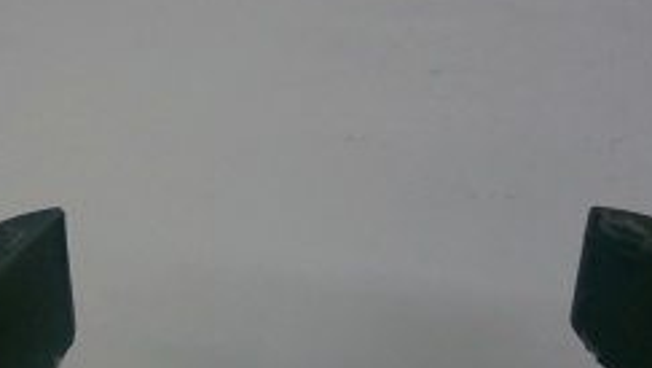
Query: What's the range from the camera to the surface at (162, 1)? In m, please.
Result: 0.308 m
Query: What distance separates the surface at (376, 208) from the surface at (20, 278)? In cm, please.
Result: 14.8 cm
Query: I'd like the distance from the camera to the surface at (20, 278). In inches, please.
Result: 2.8 in
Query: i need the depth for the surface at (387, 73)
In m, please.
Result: 0.255 m
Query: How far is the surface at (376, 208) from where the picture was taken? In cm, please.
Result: 20.8 cm
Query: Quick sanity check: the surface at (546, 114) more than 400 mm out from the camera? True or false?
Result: false
